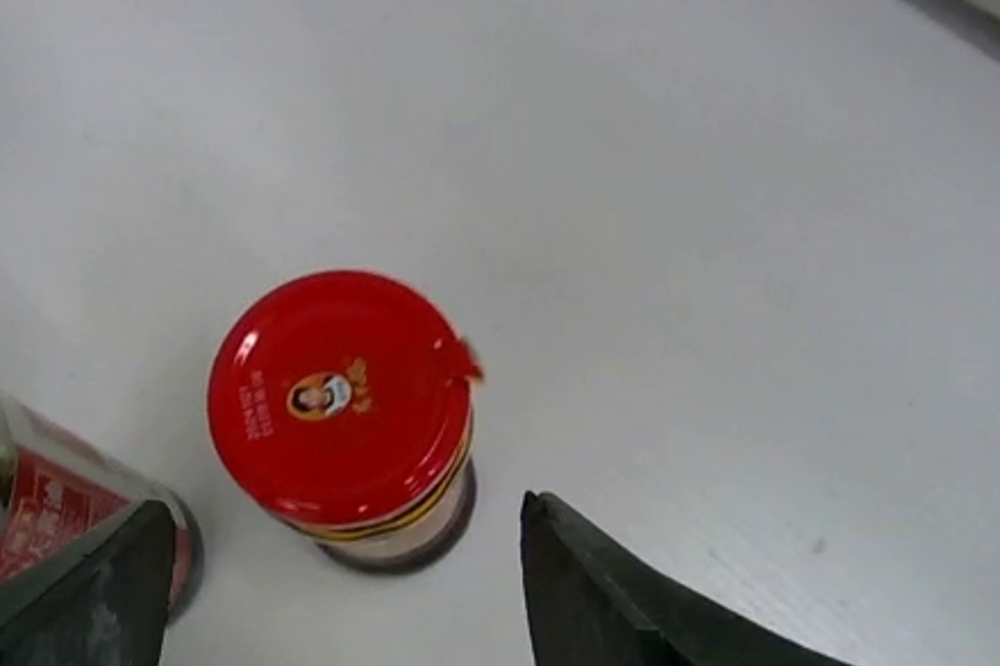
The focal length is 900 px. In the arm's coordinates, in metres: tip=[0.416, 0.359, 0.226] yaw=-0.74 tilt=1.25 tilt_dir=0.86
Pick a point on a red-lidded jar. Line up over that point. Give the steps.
Red-lidded jar: at (342, 405)
Spot straight below the gripper: (420, 644)
Offset right in the picture ≈ -0.009 m
Offset up in the picture ≈ 0.043 m
Picture right, in the arm's axes = (cos(yaw), sin(yaw)) = (cos(-0.74), sin(-0.74)) = (0.738, -0.674)
Picture up, in the arm's axes = (-sin(yaw), cos(yaw)) = (0.674, 0.738)
Move = offset right * picture right + offset up * picture up = -0.009 * (0.738, -0.674) + 0.043 * (0.674, 0.738) = (0.022, 0.038) m
New position = tip + move = (0.416, 0.359) + (0.022, 0.038) = (0.438, 0.397) m
Length of the move = sqrt(0.022^2 + 0.038^2) = 0.044 m
Lined up already (within 0.02 m)? 0.044 >= 0.02, so no
